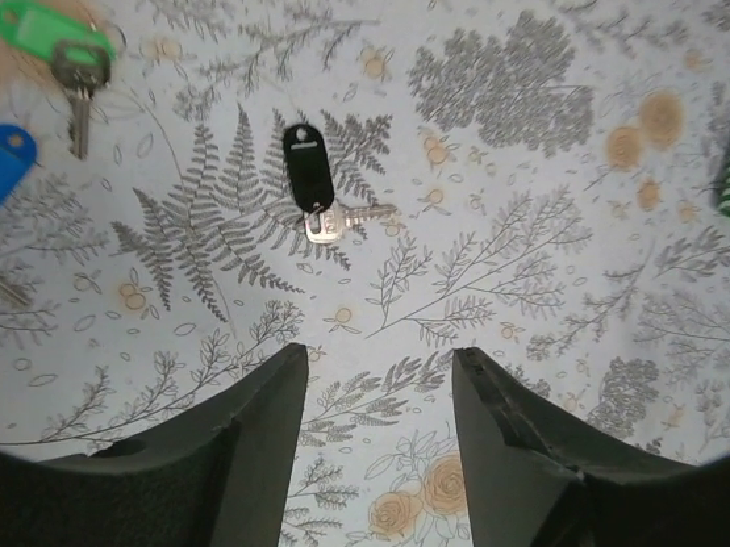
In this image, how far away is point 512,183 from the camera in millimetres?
317

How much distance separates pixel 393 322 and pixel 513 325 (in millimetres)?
81

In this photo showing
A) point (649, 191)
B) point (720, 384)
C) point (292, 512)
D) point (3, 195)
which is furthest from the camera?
point (720, 384)

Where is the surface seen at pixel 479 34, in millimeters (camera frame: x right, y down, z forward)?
(69, -144, 308)

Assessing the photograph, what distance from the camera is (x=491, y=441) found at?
0.305ft

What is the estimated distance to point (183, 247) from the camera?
261 millimetres

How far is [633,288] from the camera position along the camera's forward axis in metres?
0.348

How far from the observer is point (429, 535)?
304 millimetres

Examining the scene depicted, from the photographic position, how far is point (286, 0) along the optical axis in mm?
274

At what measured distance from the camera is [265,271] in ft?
0.896

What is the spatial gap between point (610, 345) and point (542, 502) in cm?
31.7

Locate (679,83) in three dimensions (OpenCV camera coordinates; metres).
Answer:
(0.225, -0.136, 0.356)

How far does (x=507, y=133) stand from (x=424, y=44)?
0.073 meters

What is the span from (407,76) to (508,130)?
7.2 cm

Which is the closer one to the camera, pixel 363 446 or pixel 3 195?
pixel 3 195

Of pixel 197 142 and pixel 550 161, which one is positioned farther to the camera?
pixel 550 161

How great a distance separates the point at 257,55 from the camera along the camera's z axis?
0.888 feet

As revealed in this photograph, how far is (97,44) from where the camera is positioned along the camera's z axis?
0.813 ft

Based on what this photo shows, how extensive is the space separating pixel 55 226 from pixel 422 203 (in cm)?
18.7

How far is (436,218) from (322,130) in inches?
3.20

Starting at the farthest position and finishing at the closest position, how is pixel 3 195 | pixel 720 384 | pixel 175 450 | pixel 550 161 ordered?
pixel 720 384 > pixel 550 161 > pixel 3 195 > pixel 175 450

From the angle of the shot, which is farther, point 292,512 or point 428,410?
point 428,410

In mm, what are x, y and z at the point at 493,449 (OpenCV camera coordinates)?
(24, 32, 92)
